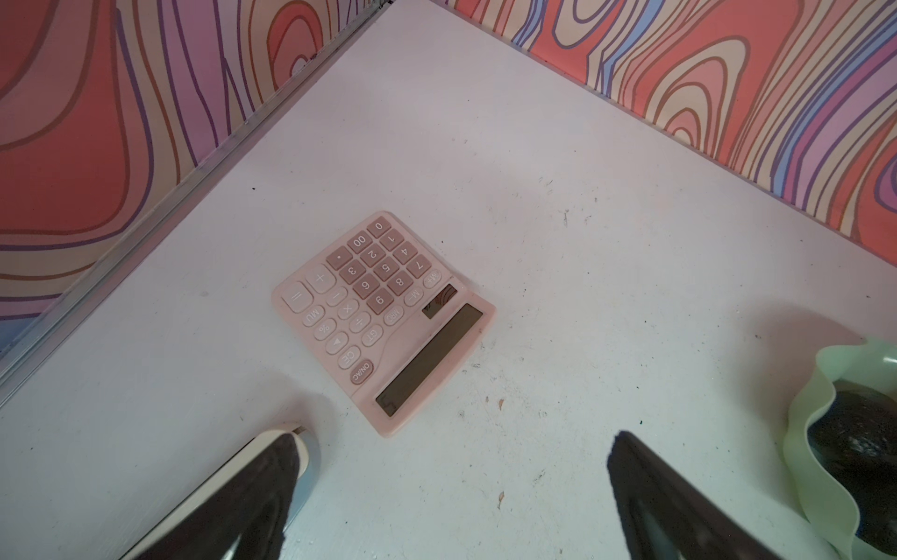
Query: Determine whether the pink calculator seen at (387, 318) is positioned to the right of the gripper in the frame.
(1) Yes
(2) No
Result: (2)
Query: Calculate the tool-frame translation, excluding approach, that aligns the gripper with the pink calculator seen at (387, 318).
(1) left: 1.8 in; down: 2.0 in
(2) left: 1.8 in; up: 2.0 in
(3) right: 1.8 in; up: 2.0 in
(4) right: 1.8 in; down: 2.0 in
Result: (1)
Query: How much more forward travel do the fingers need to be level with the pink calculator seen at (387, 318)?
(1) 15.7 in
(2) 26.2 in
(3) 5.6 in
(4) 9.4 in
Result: (3)
